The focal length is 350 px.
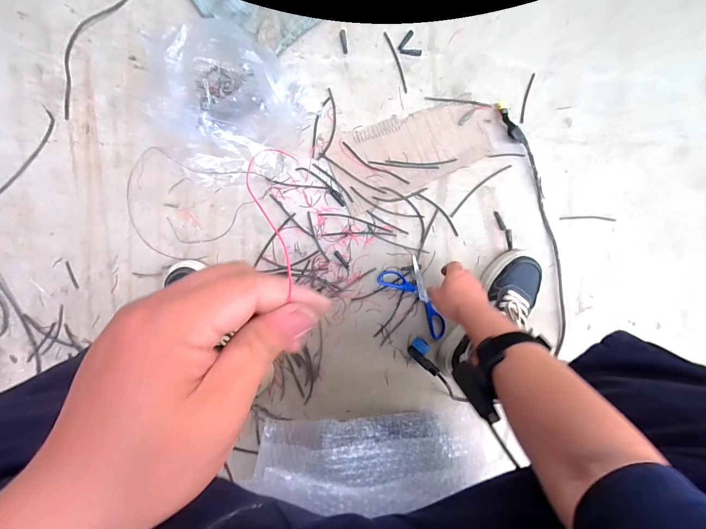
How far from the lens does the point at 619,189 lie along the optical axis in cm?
68.2

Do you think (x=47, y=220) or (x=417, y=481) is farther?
(x=47, y=220)

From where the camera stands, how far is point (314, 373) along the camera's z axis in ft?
2.20

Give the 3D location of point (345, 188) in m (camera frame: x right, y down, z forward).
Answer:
(-0.015, -0.141, 0.645)

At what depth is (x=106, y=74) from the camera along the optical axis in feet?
1.98

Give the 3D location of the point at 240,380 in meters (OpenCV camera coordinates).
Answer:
(-0.045, 0.046, 0.138)

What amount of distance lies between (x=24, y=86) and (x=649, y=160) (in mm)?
1163

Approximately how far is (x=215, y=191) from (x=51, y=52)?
357 millimetres

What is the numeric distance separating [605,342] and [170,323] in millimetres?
461

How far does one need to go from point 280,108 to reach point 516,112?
45.9 centimetres

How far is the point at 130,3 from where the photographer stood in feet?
1.98

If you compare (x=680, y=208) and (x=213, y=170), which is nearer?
(x=213, y=170)

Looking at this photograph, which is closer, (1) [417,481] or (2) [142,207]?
(1) [417,481]

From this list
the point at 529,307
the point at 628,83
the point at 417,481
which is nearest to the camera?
the point at 417,481

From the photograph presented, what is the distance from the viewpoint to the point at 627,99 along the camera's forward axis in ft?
2.27

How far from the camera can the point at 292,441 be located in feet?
1.67

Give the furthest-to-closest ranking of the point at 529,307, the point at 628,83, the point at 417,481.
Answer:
1. the point at 628,83
2. the point at 529,307
3. the point at 417,481

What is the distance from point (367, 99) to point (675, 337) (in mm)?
781

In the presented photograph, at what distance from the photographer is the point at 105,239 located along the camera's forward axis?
0.62 m

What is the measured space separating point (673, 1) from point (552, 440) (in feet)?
2.93

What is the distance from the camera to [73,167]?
610mm

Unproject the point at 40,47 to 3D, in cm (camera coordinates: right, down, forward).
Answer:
(-53.8, -37.3, 59.6)

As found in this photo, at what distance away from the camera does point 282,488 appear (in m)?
0.43
